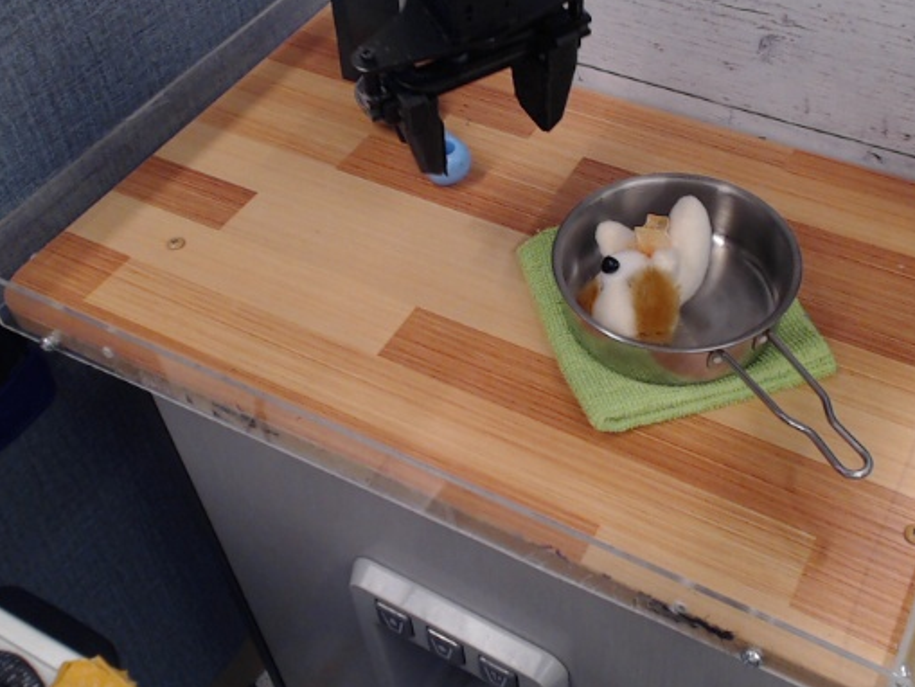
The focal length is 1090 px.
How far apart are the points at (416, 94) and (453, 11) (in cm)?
3.6
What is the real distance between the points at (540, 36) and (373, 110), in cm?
7.4
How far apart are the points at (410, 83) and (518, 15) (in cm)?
4.9
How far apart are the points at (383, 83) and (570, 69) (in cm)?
7.8
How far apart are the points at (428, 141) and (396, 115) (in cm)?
1.6
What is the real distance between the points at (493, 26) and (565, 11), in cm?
3.9
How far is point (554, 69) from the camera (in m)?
0.443
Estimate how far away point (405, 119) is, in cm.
41.9
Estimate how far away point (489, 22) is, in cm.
40.9
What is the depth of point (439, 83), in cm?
42.7
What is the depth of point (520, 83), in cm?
47.7
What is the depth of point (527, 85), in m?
0.471
